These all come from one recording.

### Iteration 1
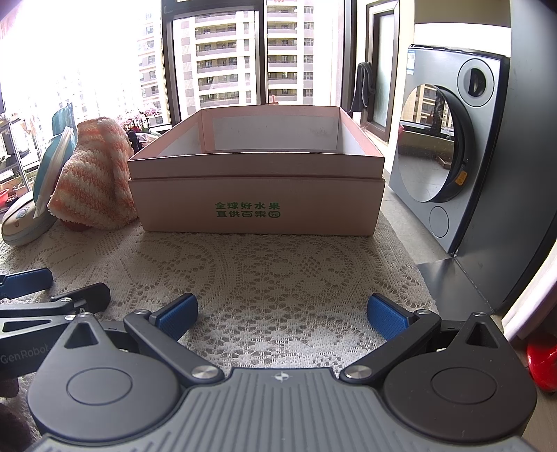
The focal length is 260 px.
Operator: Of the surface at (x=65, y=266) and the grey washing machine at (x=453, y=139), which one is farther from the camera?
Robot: grey washing machine at (x=453, y=139)
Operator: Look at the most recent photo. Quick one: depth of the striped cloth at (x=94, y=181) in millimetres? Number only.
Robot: 195

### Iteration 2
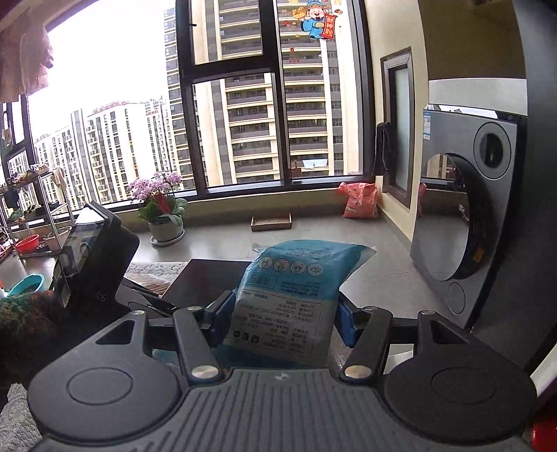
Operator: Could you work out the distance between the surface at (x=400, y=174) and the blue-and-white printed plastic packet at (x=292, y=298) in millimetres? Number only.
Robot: 1684

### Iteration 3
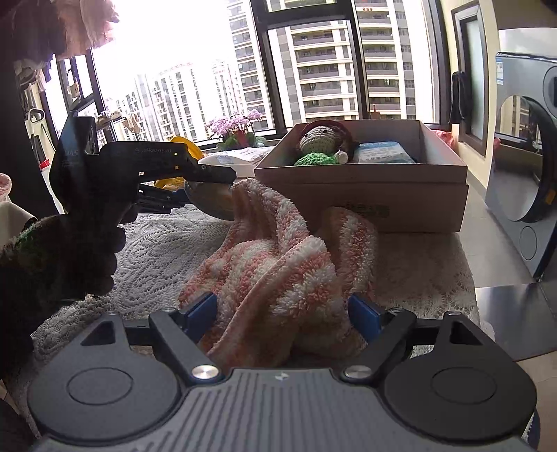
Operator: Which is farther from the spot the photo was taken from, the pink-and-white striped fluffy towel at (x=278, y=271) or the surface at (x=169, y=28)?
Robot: surface at (x=169, y=28)
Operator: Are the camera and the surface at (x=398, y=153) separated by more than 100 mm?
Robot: yes

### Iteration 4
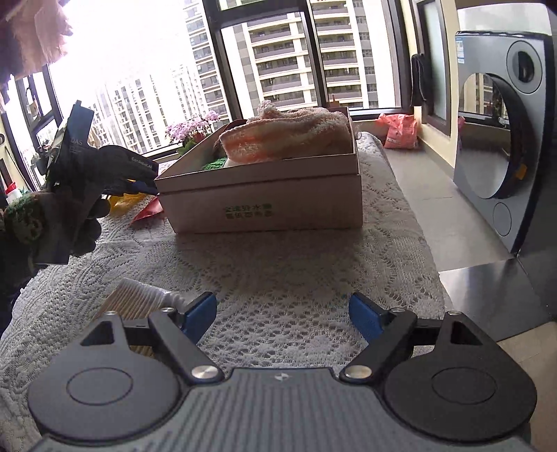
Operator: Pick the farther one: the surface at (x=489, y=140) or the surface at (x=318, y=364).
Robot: surface at (x=489, y=140)
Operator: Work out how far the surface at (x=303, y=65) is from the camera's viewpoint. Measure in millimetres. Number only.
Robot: 1639
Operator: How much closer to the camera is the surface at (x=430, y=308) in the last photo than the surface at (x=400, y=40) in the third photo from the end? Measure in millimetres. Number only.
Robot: 908
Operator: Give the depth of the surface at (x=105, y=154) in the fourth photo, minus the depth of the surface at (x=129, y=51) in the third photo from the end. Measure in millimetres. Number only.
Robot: -1198
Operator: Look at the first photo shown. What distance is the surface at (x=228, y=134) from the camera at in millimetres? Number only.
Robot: 339
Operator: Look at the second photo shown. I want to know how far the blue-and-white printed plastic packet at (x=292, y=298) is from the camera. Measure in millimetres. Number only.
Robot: 104
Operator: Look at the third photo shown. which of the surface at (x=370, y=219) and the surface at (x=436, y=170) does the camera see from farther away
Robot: surface at (x=370, y=219)
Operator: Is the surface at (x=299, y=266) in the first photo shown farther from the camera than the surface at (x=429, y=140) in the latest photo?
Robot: no
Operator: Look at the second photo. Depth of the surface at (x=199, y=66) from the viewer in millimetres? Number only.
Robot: 1558
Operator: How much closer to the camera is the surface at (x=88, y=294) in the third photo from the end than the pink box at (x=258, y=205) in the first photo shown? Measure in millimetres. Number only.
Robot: 59
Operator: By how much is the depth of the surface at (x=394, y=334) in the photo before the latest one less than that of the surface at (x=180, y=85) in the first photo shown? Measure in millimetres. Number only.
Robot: 1552
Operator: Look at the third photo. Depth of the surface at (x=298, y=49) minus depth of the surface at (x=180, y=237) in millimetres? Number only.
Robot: 1316
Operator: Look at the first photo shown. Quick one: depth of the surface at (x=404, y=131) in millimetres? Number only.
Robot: 1064
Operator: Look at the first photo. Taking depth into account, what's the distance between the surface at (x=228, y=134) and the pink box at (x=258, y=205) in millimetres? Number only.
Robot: 195
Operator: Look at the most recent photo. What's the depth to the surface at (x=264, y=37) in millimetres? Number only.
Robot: 1509
